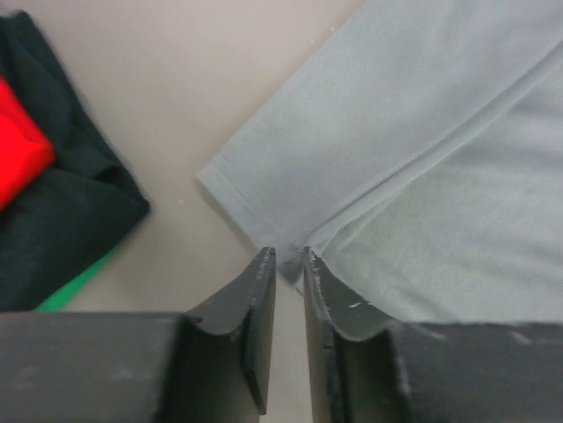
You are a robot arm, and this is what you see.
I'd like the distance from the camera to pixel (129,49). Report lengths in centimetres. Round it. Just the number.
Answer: 25
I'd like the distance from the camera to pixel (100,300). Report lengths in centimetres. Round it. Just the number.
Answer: 24
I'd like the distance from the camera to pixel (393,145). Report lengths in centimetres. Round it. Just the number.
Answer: 20
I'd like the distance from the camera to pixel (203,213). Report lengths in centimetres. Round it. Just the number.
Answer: 23
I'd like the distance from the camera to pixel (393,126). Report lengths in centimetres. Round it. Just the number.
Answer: 21
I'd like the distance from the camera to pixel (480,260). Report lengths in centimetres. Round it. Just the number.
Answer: 19
